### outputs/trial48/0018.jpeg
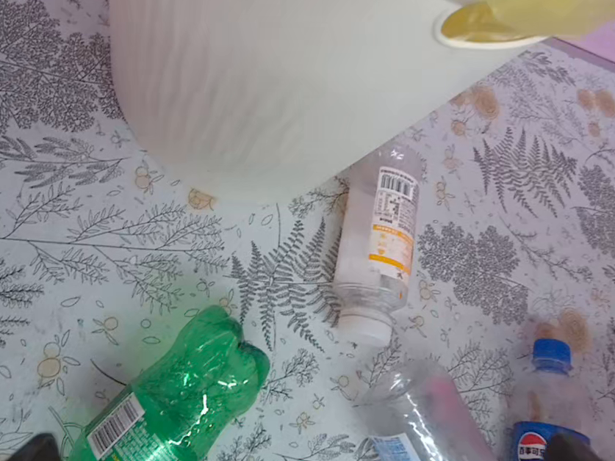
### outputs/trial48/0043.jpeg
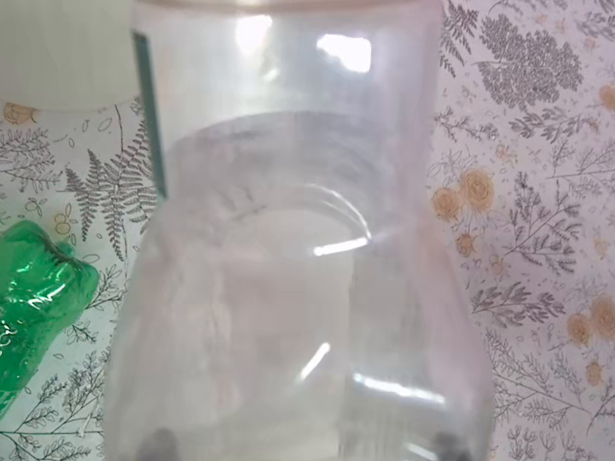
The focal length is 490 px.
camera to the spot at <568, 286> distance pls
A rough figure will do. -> 49 cm
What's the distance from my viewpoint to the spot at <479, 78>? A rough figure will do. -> 50 cm
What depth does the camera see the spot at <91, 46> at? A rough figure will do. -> 27 cm
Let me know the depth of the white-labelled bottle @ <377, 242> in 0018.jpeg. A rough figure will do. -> 38 cm
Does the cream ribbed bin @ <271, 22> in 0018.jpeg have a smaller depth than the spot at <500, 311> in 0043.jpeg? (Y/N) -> Y
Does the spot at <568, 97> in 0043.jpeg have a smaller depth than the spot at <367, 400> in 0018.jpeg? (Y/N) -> N
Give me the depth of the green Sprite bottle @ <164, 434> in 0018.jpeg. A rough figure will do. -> 28 cm
